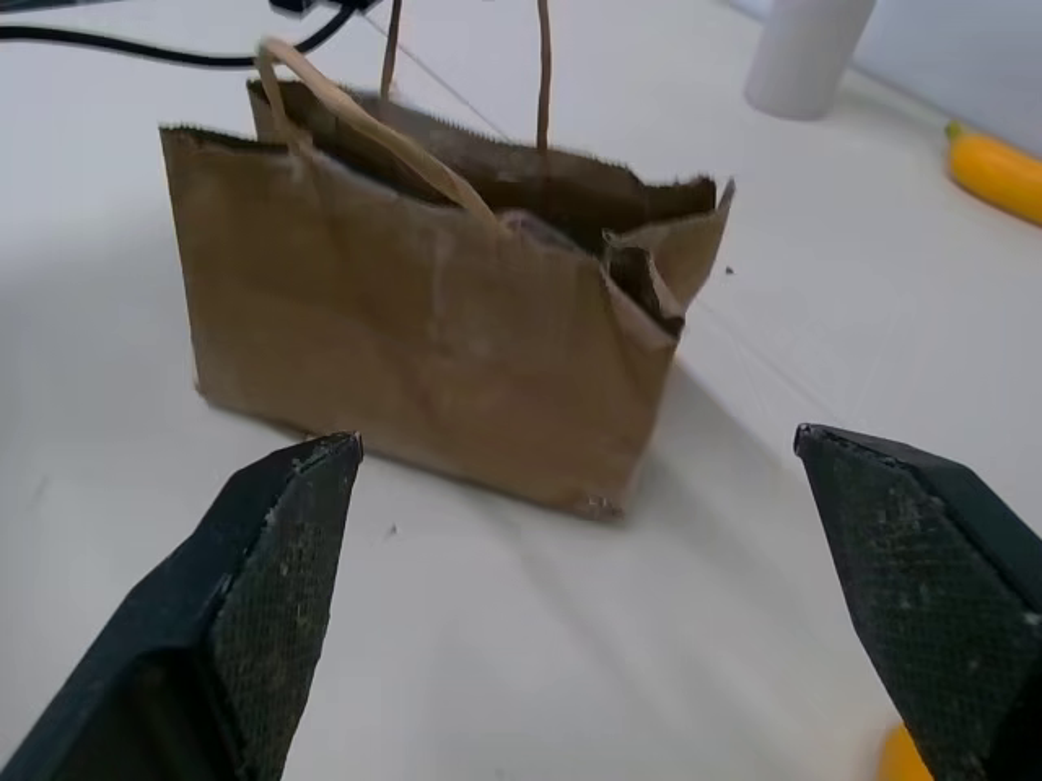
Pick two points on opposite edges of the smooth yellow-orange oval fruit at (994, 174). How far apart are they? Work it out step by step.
Physical size ≈ 4.4 cm
Endpoints: (982, 199), (1008, 146)
Size in pixels = √((1008 − 982)² + (199 − 146)²) = 59 px
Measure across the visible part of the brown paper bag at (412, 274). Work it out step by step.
Physical size ≈ 18.4 cm
Endpoints: (171, 199), (671, 356)
Size in pixels = √((671 − 171)² + (356 − 199)²) = 524 px
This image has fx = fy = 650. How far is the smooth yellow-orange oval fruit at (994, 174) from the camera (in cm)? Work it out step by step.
Distance = focal length × physical size ÷ size in pixels = 650 × 4.4 ÷ 59 = 48.5 cm
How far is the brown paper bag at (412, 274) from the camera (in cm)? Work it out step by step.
Distance = focal length × physical size ÷ size in pixels = 650 × 18.4 ÷ 524 = 22.8 cm
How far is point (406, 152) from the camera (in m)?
0.194
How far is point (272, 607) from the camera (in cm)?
6.8
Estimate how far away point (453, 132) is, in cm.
22.2
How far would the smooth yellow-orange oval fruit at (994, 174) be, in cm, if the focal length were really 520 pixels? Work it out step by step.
Distance = focal length × physical size ÷ size in pixels = 520 × 4.4 ÷ 59 = 38.8 cm
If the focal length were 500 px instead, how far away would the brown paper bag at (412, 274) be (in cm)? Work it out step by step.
Distance = focal length × physical size ÷ size in pixels = 500 × 18.4 ÷ 524 = 17.6 cm
